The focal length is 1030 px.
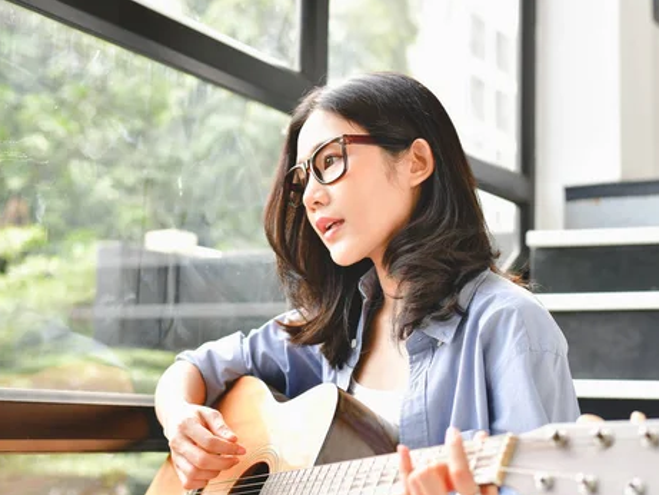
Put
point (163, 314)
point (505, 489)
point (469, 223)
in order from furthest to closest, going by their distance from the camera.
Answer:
point (163, 314) > point (469, 223) > point (505, 489)

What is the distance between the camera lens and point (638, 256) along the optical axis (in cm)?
261

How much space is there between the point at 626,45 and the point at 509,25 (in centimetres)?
40

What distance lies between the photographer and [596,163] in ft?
11.2

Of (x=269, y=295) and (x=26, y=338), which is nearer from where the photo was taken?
(x=26, y=338)

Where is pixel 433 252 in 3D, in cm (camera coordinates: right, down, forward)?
(16, 1, 155)

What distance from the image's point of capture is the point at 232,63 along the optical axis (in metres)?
2.09

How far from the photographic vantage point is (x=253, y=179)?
7.47 feet

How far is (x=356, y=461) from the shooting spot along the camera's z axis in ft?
3.88

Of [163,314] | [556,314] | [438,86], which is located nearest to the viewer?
[163,314]

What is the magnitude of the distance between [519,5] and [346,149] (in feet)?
7.14

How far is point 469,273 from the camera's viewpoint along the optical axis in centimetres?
154

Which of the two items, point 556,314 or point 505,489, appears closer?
point 505,489

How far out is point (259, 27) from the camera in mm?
2272

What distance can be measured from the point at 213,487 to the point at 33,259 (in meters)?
0.50

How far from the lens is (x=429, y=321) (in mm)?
1511

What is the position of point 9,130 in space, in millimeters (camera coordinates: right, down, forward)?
(-527, -192, 1693)

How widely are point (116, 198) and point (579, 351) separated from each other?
48.3 inches

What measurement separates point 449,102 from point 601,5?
0.71m

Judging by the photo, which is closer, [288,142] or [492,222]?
[288,142]

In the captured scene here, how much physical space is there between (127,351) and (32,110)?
48 cm

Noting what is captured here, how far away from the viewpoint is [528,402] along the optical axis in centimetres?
129

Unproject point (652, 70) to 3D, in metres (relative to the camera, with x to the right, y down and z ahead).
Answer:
(1.16, -0.63, 3.70)
